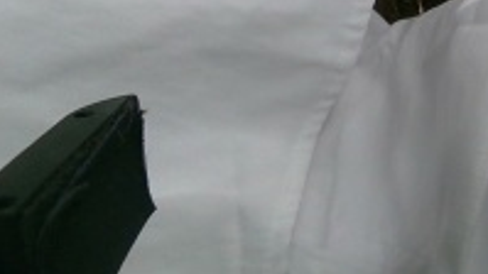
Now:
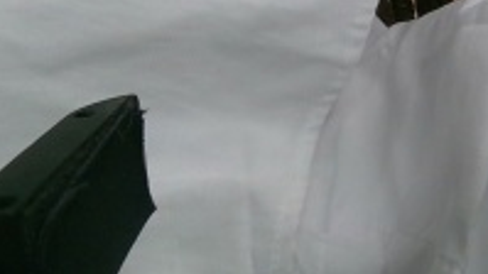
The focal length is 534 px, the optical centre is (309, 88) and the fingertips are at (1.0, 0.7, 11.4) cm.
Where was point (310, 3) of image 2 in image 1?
[301, 4]
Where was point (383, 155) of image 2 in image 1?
[385, 162]
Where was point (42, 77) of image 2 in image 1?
[20, 92]
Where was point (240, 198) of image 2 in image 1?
[229, 215]
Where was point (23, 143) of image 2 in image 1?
[11, 153]
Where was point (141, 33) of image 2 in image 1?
[123, 42]
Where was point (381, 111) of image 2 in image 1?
[382, 115]
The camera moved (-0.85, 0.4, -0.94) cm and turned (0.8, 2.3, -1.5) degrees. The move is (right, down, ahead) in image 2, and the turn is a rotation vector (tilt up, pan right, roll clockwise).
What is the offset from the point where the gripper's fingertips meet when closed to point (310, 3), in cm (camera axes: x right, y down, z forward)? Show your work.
Same point in image 1: (301, 4)
Lens distortion: small
Without the rotation = (301, 4) rotated by (-0.8, -2.3, 1.5) degrees = (282, 11)
Disparity in x = 282 - 310 = -28 px
Pixels from centre = 282 - 309 = -27 px
Depth = (focal length · move right - pixels from centre · move ahead) / disparity = (534 · (-0.85) - (-27) · (-0.94)) / (-28) = (-453.9 - 25.38) / (-28) = -479.28 / (-28) = 17.1 cm
Right of the camera = (x - centre x) · depth / focal length = (310 - 309) · 17.1 / 534 = 0.0 cm
Down from the camera = (y - centre y) · depth / focal length = (3 - 88) · 17.1 / 534 = -2.7 cm
Offset = (right, down, depth) - fingertips = (0.0, -2.7, 17.1) - (1.0, 0.7, 11.4) = (-1.0, -3.4, 5.7) cm
Between the fingers? no
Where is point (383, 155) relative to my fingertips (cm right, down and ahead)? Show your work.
Same point in image 1: (385, 162)
Lens distortion: small
Without the rotation = (385, 162) rotated by (-0.8, -2.3, 1.5) degrees = (361, 171)
Disparity in x = 361 - 383 = -22 px
Pixels from centre = 361 - 309 = 52 px
Depth = (focal length · move right - pixels from centre · move ahead) / disparity = (534 · (-0.85) - 52 · (-0.94)) / (-22) = (-453.9 - (-48.88)) / (-22) = -405.02 / (-22) = 18.4 cm
Right of the camera = (x - centre x) · depth / focal length = (383 - 309) · 18.4 / 534 = 2.5 cm
Down from the camera = (y - centre y) · depth / focal length = (155 - 88) · 18.4 / 534 = 2.3 cm
Offset = (right, down, depth) - fingertips = (2.5, 2.3, 18.4) - (1.0, 0.7, 11.4) = (1.5, 1.6, 7.0) cm
Between the fingers? no
